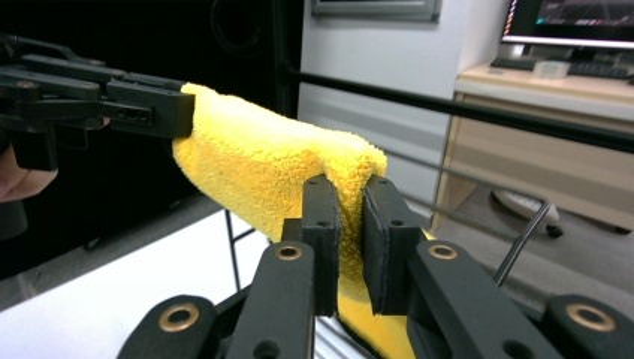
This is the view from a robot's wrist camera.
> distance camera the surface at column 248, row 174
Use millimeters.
137
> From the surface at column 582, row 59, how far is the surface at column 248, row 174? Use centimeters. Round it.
174
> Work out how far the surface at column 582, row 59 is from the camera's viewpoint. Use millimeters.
1351
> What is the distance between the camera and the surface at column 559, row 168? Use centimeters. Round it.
114
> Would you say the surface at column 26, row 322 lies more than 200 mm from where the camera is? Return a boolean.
True
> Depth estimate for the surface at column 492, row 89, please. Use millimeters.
1149
